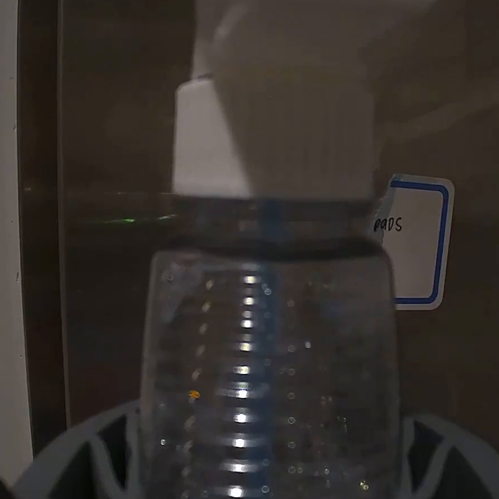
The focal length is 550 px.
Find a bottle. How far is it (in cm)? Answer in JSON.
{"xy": [268, 375], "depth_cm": 8.7}
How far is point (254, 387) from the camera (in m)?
0.087
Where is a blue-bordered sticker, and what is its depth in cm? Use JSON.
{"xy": [413, 216], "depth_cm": 23.6}
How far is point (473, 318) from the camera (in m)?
0.255
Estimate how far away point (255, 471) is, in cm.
8.7
